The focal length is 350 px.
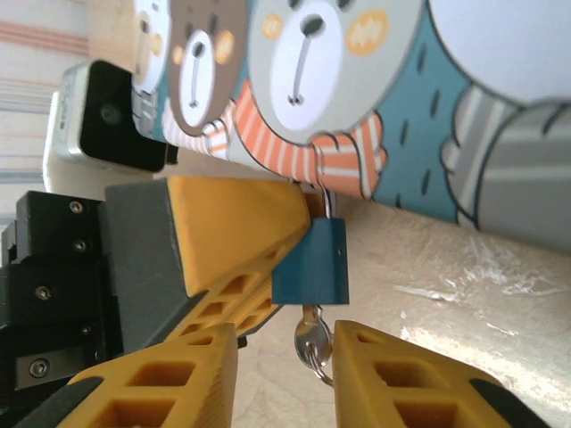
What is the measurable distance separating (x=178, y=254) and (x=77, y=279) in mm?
53

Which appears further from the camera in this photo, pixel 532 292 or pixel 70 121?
pixel 70 121

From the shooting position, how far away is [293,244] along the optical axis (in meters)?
0.099

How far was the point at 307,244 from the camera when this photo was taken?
98 mm

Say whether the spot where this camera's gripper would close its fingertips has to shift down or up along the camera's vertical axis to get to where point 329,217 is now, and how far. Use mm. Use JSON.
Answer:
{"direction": "up", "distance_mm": 34}

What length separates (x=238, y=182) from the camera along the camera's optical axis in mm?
98

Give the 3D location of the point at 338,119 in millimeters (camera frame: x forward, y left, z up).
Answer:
(63, -9, 17)

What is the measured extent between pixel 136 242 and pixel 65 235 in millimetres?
34

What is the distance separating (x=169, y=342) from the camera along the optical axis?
7.9 cm

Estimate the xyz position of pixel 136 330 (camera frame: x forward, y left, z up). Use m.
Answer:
(0.101, 0.044, -0.034)

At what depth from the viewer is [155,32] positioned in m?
0.114

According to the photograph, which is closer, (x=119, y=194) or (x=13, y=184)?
(x=119, y=194)

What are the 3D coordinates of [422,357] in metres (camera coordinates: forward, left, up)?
(0.072, -0.028, -0.030)

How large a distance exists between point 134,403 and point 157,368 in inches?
0.52

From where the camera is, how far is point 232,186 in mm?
98

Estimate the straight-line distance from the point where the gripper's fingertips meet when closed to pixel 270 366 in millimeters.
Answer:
138

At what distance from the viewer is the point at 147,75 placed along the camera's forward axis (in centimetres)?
12.2

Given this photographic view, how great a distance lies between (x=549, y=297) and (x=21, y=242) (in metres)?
0.162

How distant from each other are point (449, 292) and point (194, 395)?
3.80 inches

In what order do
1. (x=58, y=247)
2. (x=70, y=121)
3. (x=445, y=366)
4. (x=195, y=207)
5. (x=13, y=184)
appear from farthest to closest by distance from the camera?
1. (x=13, y=184)
2. (x=70, y=121)
3. (x=58, y=247)
4. (x=195, y=207)
5. (x=445, y=366)

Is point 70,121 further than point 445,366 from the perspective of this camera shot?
Yes

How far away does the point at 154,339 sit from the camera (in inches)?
3.83

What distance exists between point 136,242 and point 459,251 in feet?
0.347

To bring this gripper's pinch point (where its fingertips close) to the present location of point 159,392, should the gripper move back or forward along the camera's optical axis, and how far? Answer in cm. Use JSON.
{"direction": "back", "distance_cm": 3.3}

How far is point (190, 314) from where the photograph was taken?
3.76 inches

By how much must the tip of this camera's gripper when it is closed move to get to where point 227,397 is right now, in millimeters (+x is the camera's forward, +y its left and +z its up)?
(-10, 15, -9)

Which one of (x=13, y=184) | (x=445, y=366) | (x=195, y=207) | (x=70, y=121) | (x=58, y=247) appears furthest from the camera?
(x=13, y=184)
